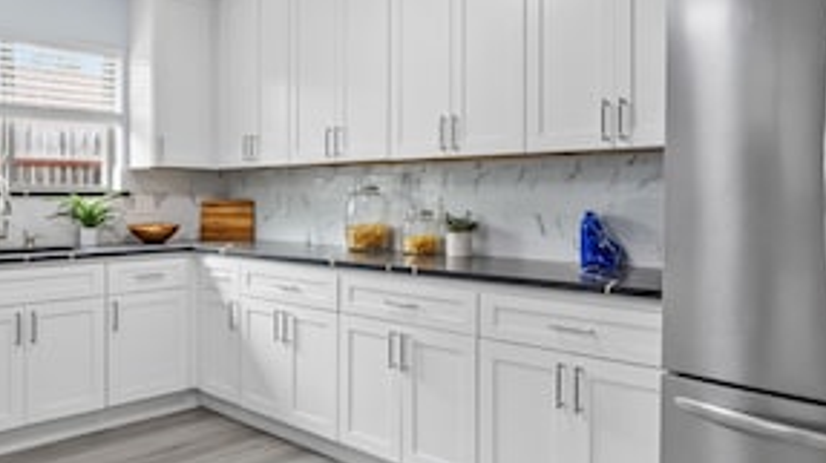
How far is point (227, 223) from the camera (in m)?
4.957
